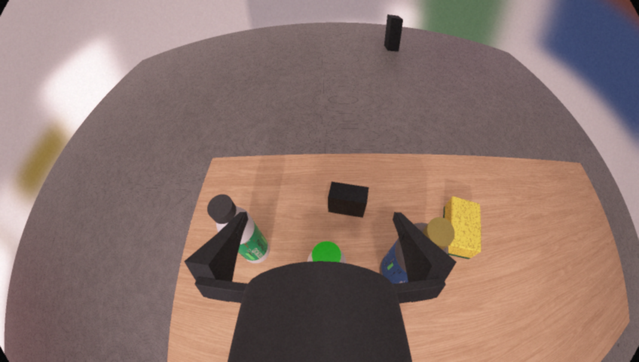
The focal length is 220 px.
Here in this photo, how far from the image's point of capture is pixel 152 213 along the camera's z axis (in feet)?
4.131

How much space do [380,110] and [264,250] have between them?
1.724 metres

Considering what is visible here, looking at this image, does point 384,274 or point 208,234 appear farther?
point 208,234

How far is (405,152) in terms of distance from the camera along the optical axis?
1.483 m

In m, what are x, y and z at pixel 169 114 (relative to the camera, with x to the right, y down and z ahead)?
(-1.628, -0.722, 1.967)

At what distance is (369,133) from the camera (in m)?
1.608

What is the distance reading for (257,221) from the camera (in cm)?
36.3

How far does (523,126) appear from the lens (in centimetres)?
169.8

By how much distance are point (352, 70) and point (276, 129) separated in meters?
1.196

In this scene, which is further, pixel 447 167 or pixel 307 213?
pixel 447 167

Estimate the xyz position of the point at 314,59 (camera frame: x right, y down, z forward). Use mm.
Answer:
(-59, -1454, 2420)

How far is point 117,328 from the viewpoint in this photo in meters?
0.763

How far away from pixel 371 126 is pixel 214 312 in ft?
5.297

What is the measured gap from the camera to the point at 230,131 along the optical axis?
1693mm

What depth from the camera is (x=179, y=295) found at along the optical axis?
0.928 feet

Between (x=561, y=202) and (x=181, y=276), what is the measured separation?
2.859 feet

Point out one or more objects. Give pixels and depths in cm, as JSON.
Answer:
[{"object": "block", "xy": [347, 199], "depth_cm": 32.7}, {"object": "bottle", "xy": [395, 258], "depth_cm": 23.3}, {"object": "sponge", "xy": [464, 227], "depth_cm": 29.5}]

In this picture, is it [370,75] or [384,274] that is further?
[370,75]
